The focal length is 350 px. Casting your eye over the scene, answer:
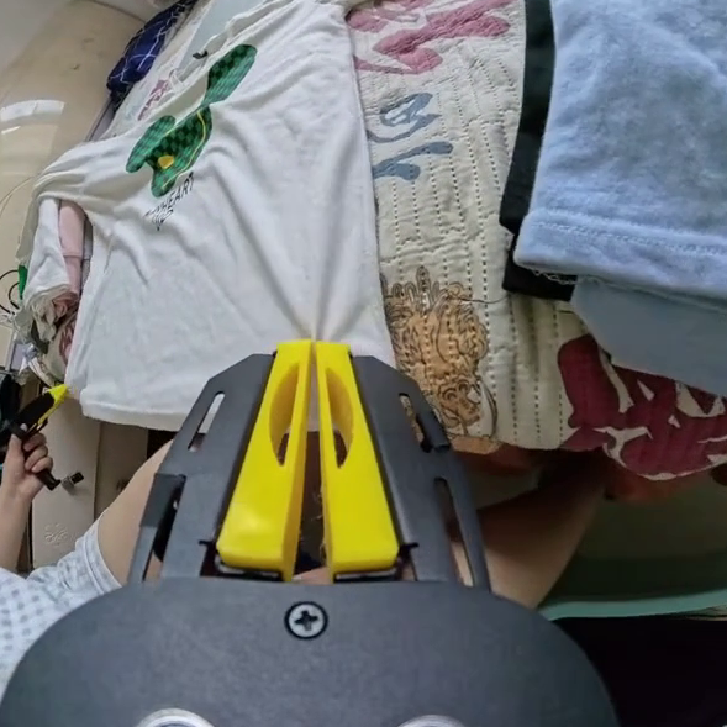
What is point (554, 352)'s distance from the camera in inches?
9.34

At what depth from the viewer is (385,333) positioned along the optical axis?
0.286m

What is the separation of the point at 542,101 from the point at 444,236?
0.136 meters

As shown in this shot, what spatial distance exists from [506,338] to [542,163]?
4.87 inches

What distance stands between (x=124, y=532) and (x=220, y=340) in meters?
0.330

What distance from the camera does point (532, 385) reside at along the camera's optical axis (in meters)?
0.247

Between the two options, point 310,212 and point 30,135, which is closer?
point 310,212

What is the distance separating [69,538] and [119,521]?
1.001 m

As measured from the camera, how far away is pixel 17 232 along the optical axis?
1.105 metres

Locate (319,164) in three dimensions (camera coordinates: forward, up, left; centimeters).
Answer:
(33.5, 21.3, 4.2)

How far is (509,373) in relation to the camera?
252 millimetres

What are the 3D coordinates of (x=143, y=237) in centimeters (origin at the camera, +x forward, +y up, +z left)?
(53.7, 23.9, 40.5)

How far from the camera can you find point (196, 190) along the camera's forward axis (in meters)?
0.461

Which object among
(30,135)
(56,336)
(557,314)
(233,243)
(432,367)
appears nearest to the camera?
(557,314)

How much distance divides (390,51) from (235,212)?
0.309 metres

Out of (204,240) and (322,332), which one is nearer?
(322,332)

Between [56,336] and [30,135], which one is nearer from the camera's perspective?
[56,336]

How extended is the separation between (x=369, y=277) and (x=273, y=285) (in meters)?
0.104

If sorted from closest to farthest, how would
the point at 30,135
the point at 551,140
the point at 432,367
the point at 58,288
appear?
1. the point at 551,140
2. the point at 432,367
3. the point at 58,288
4. the point at 30,135

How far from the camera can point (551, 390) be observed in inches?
9.49

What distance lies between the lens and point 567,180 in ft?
0.519

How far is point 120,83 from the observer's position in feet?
4.207

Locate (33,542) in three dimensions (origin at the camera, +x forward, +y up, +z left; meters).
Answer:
(0.790, -0.687, 1.171)
